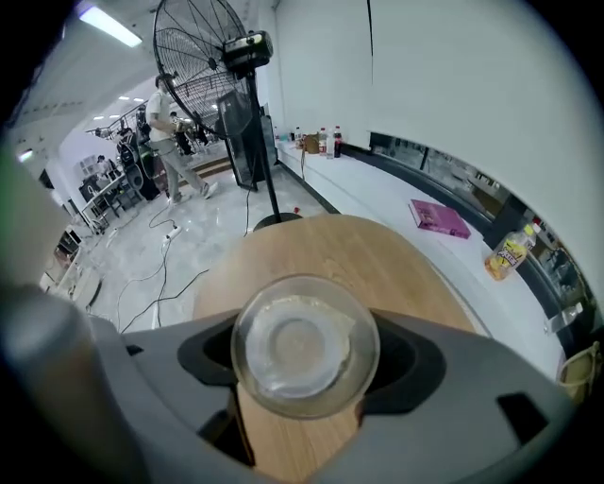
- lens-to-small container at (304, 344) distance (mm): 72
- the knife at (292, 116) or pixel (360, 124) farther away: no knife in view
